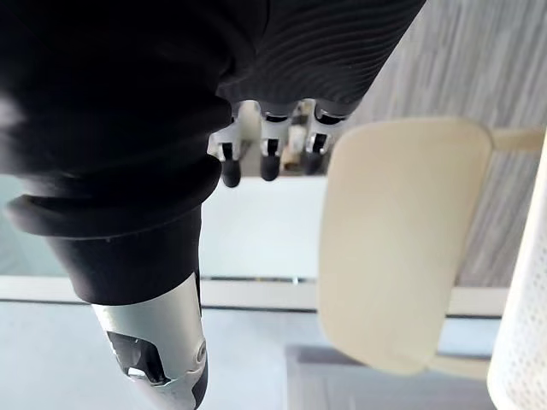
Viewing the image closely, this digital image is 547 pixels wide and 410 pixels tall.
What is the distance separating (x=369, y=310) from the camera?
0.42 meters

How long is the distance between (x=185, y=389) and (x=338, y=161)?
35.1cm

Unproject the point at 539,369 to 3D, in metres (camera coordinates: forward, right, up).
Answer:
(0.297, 0.327, -0.182)

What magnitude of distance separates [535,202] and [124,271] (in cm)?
39.3

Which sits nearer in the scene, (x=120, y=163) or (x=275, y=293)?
(x=120, y=163)

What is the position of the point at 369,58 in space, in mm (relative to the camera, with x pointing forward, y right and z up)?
(72, 29, 44)

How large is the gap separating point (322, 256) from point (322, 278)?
42 mm

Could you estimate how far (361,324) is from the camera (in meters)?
0.43

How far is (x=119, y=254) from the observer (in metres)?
0.06

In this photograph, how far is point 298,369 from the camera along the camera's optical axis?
24.54 inches

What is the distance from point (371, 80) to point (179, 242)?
0.08 m

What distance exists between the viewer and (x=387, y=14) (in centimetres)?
6.3

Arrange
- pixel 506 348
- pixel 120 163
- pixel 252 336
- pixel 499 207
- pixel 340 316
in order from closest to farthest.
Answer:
pixel 120 163
pixel 506 348
pixel 340 316
pixel 252 336
pixel 499 207

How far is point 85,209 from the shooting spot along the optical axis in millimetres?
51

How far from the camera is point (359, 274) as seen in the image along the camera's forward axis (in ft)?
1.38

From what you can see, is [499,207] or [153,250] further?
[499,207]

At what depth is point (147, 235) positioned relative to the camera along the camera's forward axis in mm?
60

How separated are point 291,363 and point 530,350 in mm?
487

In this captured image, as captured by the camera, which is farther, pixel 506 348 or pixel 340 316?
pixel 340 316

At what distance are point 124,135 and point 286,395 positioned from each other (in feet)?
2.74

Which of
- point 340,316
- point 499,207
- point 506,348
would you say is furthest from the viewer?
point 499,207

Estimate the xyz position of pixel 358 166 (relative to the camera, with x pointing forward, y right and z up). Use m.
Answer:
(0.366, 0.132, 0.071)

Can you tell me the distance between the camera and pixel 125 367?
0.08m
